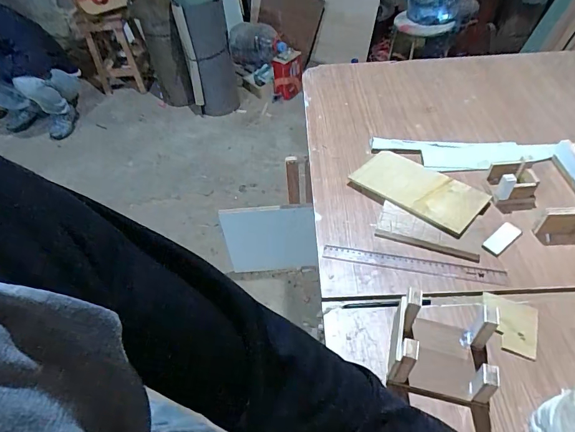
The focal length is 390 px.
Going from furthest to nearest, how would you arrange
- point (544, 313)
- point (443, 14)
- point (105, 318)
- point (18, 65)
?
point (18, 65) → point (443, 14) → point (544, 313) → point (105, 318)

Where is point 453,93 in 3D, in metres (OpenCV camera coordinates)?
(0.429, -0.316, 1.005)

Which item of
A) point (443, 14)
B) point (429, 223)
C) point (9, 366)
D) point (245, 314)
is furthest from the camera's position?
point (443, 14)

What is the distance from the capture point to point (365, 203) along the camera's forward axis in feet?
2.48

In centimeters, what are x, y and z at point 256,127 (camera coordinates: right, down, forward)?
(-18.9, -53.0, 233.8)

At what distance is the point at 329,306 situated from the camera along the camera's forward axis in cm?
62.2

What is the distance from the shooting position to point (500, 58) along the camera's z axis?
3.697 ft

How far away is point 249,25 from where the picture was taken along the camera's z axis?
2.67m

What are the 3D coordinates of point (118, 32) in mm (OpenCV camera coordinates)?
(-1086, -1178, 2507)

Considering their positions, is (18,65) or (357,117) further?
(18,65)

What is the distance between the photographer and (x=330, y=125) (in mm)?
953

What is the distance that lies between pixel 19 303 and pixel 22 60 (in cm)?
243.9

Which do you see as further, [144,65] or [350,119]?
[144,65]

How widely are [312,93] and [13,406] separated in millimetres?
991

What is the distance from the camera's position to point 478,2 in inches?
89.01

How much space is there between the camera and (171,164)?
218.4cm

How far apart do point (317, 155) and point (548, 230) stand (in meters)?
0.46

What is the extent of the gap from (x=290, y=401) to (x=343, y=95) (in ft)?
2.83

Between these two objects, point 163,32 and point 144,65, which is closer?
point 163,32

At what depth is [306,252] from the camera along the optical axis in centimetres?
150.0

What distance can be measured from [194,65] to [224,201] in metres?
0.97

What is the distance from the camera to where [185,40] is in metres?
2.23

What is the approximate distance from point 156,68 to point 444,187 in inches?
91.11
